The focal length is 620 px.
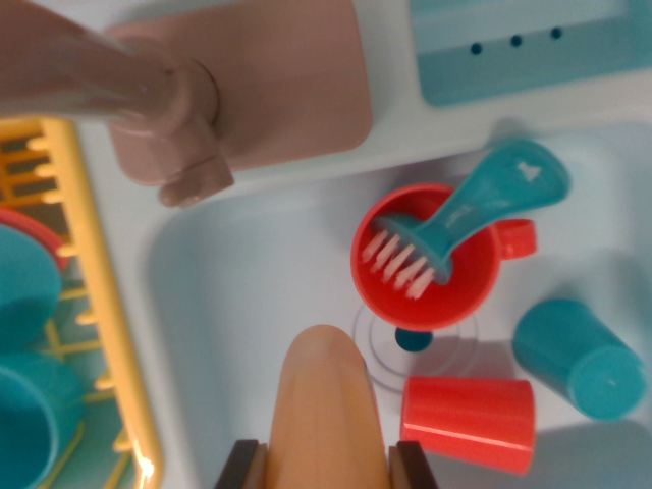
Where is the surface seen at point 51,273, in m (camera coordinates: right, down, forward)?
(-0.115, 0.009, 0.258)

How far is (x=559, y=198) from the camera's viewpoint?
20.9cm

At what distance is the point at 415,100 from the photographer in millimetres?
213

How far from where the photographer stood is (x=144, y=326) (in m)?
0.225

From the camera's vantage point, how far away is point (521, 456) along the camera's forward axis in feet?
0.852

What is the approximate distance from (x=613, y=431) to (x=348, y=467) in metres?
0.225

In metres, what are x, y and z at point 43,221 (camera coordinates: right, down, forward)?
(-0.118, -0.012, 0.257)

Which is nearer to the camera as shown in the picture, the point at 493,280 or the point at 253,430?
the point at 493,280

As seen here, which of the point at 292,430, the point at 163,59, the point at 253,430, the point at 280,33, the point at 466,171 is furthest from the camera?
the point at 253,430

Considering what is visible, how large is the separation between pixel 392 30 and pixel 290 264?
11.6 centimetres

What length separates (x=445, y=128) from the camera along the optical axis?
21.6 cm

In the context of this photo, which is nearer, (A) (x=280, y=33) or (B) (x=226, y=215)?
(A) (x=280, y=33)

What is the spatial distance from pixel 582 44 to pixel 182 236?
0.583ft

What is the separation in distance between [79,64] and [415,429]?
0.705 ft

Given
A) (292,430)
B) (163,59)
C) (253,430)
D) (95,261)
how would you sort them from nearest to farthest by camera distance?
1. (292,430)
2. (163,59)
3. (95,261)
4. (253,430)

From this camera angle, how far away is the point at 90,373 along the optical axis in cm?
28.7

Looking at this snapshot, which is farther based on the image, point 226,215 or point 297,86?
point 226,215

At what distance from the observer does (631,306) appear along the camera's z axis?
28.2 cm

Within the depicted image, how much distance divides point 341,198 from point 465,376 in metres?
0.104

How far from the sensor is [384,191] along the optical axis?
27.5 cm

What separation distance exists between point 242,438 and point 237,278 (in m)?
0.078

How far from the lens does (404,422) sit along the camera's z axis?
0.893 ft

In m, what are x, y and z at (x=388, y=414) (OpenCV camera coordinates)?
(0.028, 0.078, 0.299)
